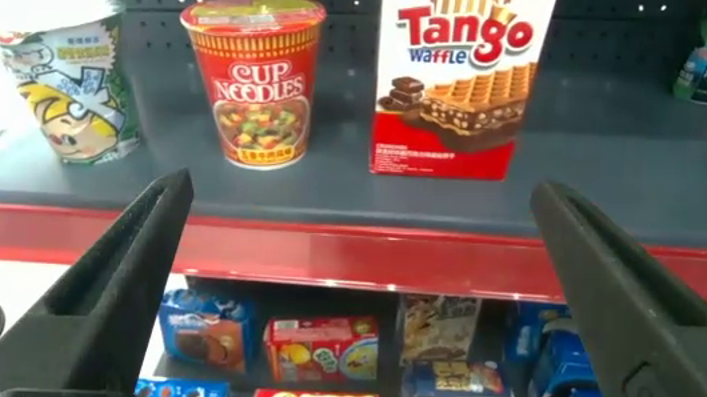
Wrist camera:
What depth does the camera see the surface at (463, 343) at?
63.5 cm
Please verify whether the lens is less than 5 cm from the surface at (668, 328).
no
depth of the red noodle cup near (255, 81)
27.5 cm
